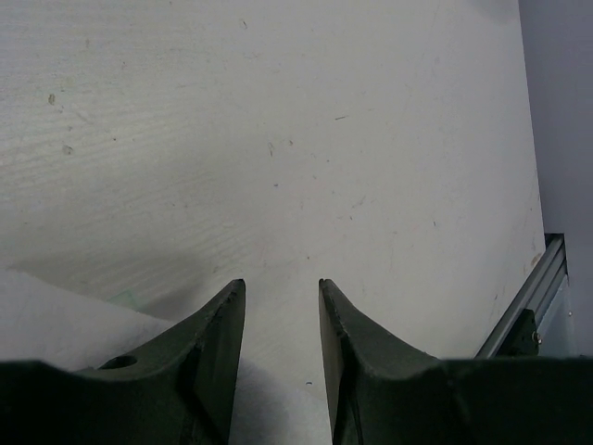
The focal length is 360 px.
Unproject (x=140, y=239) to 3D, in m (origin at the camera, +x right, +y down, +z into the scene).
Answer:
(-0.069, 0.006, 0.153)

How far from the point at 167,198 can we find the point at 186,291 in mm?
44

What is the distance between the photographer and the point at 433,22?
12.49 inches

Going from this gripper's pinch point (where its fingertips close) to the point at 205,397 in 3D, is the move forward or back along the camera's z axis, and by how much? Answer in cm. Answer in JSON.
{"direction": "back", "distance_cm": 6.8}

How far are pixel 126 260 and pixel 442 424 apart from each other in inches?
5.68

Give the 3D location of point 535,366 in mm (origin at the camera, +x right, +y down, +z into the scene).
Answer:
(22, 13, 34)

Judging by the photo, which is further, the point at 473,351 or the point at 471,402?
the point at 473,351

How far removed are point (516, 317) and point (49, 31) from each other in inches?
20.27

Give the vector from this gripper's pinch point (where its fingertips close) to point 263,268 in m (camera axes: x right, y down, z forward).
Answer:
(-0.013, -0.001, 0.048)

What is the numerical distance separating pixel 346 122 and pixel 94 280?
0.574 feet

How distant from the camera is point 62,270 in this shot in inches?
5.30

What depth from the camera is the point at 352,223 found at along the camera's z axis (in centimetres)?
24.6

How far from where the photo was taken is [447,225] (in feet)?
1.104

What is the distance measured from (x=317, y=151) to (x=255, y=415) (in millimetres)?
155

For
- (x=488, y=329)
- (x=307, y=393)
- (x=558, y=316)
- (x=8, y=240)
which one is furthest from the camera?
(x=558, y=316)

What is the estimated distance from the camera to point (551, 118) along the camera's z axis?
0.533 m

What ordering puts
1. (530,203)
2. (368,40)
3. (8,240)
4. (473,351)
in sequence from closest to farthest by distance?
(8,240) < (368,40) < (473,351) < (530,203)

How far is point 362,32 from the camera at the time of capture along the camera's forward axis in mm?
252

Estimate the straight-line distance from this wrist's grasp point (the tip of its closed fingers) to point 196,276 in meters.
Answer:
0.048

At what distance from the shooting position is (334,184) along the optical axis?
0.234 m

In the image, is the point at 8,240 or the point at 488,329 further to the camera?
the point at 488,329

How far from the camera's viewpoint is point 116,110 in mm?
147

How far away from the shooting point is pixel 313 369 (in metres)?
0.222

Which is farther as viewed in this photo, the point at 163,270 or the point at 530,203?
the point at 530,203

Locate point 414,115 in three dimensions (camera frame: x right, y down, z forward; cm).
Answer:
(9.3, -9.1, 29.8)

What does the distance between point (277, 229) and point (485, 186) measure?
0.294 metres

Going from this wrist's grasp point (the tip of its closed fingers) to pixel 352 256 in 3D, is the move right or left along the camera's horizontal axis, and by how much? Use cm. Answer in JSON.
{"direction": "right", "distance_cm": 4.2}
